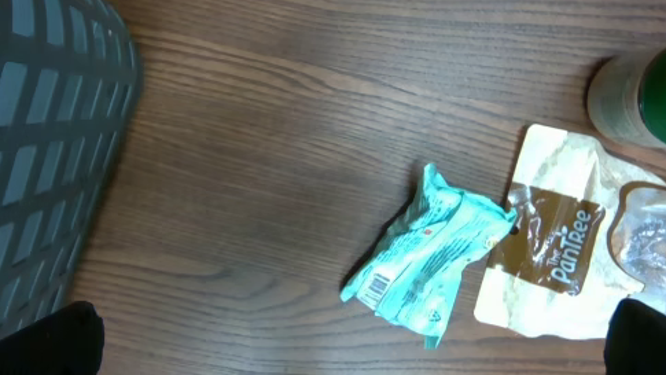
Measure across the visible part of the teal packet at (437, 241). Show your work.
True size ≈ 11.2 cm
Endpoints: (387, 321), (469, 192)
Size in pixels = √((469 - 387)² + (321 - 192)²) = 153 px
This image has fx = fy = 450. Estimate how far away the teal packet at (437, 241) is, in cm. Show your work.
Depth = focal length × true size / size in pixels = 450 × 11.2 / 153 = 32.9 cm
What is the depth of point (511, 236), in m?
0.336
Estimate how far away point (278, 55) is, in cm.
32.3
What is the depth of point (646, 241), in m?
0.318
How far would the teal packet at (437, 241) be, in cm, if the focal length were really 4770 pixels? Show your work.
Depth = focal length × true size / size in pixels = 4770 × 11.2 / 153 = 349.2 cm
